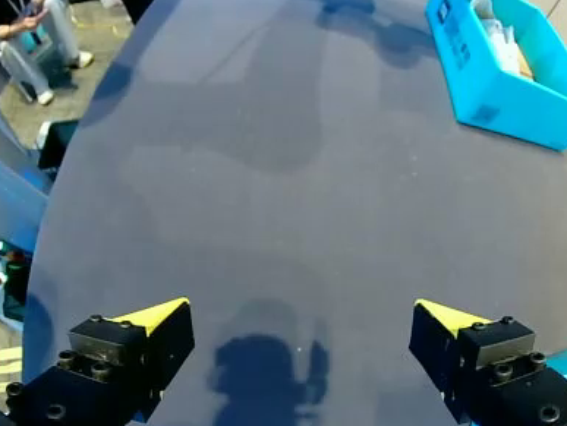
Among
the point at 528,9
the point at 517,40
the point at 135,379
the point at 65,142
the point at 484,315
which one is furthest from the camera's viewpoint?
the point at 65,142

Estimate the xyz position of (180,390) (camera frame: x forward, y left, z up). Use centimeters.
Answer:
(31.0, 12.4, -21.2)

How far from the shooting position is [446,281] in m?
0.363

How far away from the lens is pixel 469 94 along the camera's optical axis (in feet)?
1.348

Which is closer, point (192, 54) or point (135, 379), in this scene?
point (135, 379)

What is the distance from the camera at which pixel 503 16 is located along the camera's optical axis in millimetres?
507

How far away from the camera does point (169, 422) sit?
294 mm

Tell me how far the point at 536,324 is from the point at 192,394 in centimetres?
50.0

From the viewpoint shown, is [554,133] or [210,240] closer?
[210,240]

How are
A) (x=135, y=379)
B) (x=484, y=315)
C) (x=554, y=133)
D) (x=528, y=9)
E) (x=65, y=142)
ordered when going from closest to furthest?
1. (x=135, y=379)
2. (x=484, y=315)
3. (x=554, y=133)
4. (x=528, y=9)
5. (x=65, y=142)

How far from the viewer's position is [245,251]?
37.2 centimetres

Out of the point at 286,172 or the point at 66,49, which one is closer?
the point at 286,172

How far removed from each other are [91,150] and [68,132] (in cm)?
70.1

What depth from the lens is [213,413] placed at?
0.303 metres

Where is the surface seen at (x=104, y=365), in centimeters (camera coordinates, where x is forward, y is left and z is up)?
(6.6, 4.9, -4.2)

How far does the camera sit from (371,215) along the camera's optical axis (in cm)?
39.2

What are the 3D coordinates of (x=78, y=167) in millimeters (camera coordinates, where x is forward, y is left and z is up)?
(401, 321, 64)

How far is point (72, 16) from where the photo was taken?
65.37 inches

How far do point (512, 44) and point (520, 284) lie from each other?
44.8 cm

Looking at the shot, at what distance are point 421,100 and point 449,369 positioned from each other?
0.491 metres

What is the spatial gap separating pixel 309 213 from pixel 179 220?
0.549 feet

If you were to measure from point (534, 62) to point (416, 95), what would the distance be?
1.376ft

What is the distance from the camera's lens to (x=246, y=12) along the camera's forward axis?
53.0 cm
